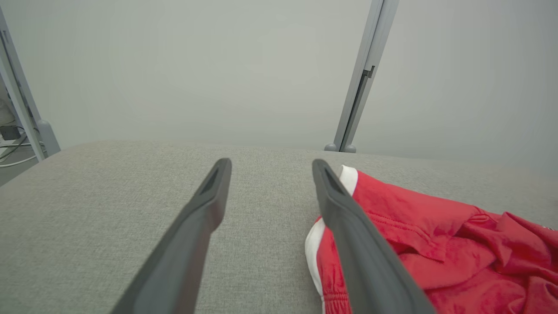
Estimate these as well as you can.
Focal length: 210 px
[request] From this vantage point, how far off is pixel column 117, row 36?
1. 8.7 centimetres 2. 16.2 centimetres 3. 30.2 centimetres 4. 56.2 centimetres
[reply] 4
[request] distance from camera to pixel column 354, row 228?
1. 6.7 centimetres 2. 13.9 centimetres 3. 3.2 centimetres
[reply] 1
[request] I want to know how far pixel column 282, row 134 is from the camera.
1. 71.9 centimetres 2. 134.5 centimetres
[reply] 1
[request] I wonder if pixel column 192, row 135 is further away from the camera than pixel column 508, row 254.
1. No 2. Yes
[reply] 2
[request] How far is pixel column 306, row 31 from where the picture was taken?
1. 56.5 centimetres 2. 28.6 centimetres
[reply] 1
[request] Pixel column 354, row 215 is how far from the camera?
1. 9.8 centimetres 2. 3.6 centimetres 3. 7.0 centimetres 4. 5.0 centimetres
[reply] 3
[request] If you stretched a string from pixel column 508, row 254 straight to pixel column 282, row 134, how long would it be?
1. 266.5 centimetres 2. 58.6 centimetres 3. 124.9 centimetres
[reply] 2
